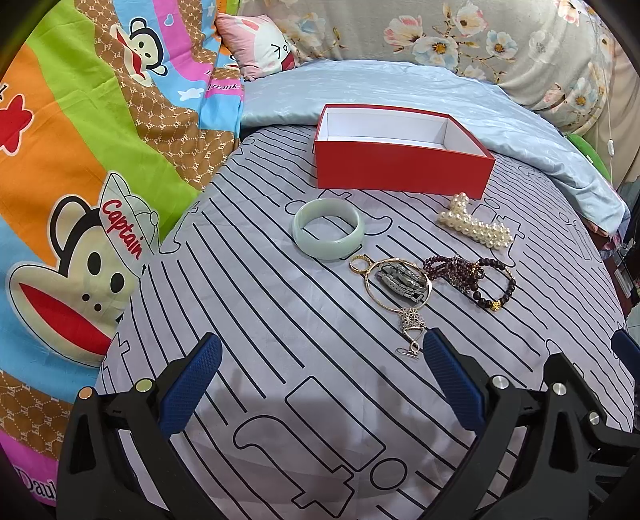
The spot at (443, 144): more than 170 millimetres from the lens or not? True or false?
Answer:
true
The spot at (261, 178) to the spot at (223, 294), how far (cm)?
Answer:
18.5 centimetres
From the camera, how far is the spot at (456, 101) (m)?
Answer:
0.528 metres
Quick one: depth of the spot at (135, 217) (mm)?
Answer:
245 millimetres
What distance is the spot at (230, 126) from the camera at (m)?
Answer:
0.429 metres
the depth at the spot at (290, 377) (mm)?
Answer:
165 millimetres
